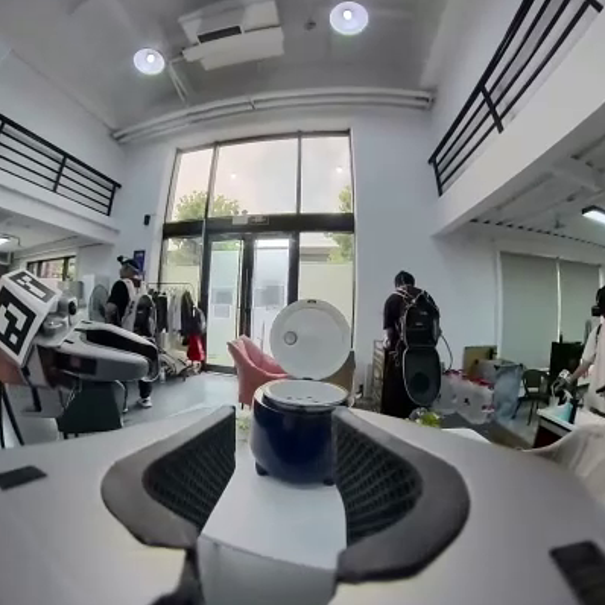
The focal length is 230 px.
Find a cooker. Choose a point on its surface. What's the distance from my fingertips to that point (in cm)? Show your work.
Where the fingertips would meet: pixel (268, 406), depth ≈ 10.7 cm
Cooker: pixel (298, 433), depth ≈ 48.1 cm
Forward = object depth − fingertip depth = 48.1 − 10.7 = 37.4 cm
Right of the fingertips ≈ 4.4 cm
Down from the fingertips ≈ 25.8 cm
Straight-line distance = √(forward² + right² + down²) = √(37.4² + 4.4² + 25.8²) = 45.6 cm
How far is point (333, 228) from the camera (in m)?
3.601
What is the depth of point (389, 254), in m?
3.191
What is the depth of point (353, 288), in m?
3.488
